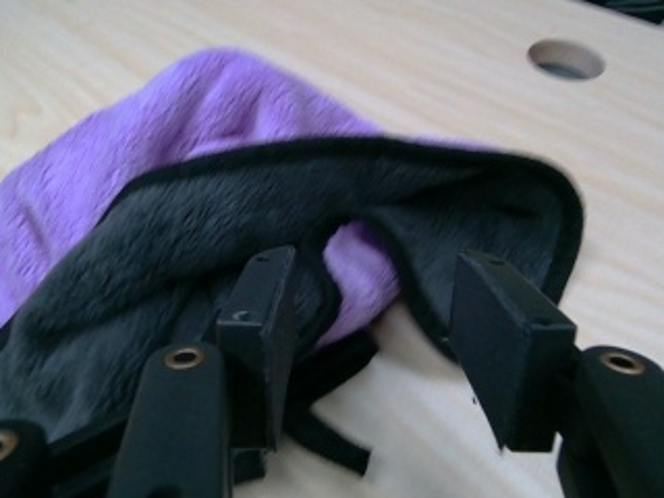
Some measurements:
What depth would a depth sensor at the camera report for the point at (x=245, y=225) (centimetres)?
16.1
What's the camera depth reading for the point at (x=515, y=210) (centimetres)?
21.1
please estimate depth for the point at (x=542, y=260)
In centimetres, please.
20.3
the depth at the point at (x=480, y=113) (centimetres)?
26.8
